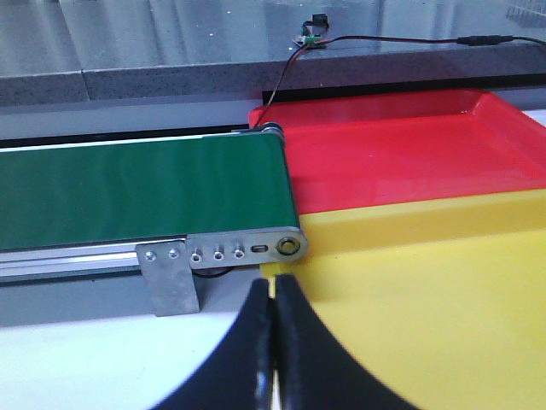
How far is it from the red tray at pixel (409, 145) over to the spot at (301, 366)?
48.6 centimetres
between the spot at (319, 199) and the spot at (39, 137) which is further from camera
the spot at (39, 137)
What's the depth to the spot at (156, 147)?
39.3 centimetres
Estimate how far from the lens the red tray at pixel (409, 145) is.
52.0 centimetres
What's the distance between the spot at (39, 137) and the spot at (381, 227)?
48.1 centimetres
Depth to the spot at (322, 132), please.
56.1 centimetres
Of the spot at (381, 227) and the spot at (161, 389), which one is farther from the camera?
the spot at (381, 227)
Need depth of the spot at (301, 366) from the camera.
7.2 centimetres
